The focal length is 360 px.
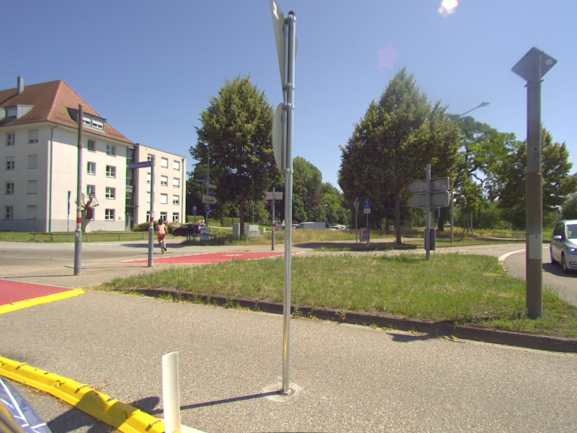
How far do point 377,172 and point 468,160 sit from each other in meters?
22.5

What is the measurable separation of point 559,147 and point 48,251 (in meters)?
42.6

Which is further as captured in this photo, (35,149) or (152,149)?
(152,149)

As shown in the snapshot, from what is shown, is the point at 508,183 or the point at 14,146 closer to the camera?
the point at 508,183

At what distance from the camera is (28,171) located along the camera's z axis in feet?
131

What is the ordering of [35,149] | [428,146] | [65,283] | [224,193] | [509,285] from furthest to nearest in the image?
[35,149] → [224,193] → [428,146] → [65,283] → [509,285]

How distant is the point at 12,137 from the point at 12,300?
1754 inches

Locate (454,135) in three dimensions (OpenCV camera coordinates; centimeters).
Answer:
(1102, -523, 2361)

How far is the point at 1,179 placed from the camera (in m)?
41.5

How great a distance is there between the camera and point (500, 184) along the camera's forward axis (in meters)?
40.5

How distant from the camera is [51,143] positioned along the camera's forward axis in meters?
39.3

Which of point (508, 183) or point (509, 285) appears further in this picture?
point (508, 183)

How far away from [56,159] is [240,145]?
27093 mm

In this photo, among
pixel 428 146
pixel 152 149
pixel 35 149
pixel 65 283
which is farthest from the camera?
pixel 152 149

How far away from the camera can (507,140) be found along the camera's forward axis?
118 ft

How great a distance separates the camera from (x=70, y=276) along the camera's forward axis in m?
9.85

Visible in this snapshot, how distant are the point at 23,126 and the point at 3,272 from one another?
1473 inches

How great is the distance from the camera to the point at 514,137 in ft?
118

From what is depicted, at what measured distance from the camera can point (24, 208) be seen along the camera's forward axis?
40.2 m

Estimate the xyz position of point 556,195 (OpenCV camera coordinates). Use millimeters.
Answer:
(26809, -2005, 35471)

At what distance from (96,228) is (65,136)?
10.9 m

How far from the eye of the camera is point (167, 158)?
56673 millimetres

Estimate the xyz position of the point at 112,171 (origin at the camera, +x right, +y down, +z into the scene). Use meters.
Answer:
(-23.46, -5.77, 48.50)
